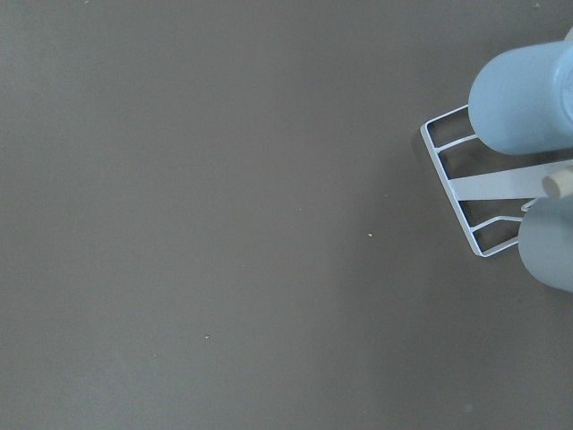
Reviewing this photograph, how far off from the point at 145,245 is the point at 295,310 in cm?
15.0

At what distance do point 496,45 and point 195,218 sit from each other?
0.32m

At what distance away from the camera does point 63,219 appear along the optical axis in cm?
38.2

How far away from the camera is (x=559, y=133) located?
23.5 cm

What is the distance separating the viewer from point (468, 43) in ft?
1.24

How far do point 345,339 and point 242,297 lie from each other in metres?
0.10

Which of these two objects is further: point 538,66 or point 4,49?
point 4,49

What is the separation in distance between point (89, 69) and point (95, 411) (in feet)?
1.03

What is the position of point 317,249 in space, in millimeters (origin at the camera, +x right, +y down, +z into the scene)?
(28, 29, 382)

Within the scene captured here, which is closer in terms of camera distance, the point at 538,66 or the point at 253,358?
the point at 538,66

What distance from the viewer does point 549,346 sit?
1.260ft

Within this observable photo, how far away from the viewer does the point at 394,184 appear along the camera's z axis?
381mm

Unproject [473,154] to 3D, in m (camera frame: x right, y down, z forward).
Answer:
(0.170, -0.057, 0.380)

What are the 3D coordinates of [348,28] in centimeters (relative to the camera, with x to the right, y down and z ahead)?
(5.6, -17.1, 37.7)

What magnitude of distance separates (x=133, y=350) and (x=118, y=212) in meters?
0.13

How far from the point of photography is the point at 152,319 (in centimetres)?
38.4

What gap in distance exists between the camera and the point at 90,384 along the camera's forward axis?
38.6 centimetres

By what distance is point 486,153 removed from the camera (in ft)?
1.25

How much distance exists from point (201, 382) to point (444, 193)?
0.28m

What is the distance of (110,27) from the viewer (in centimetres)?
37.7
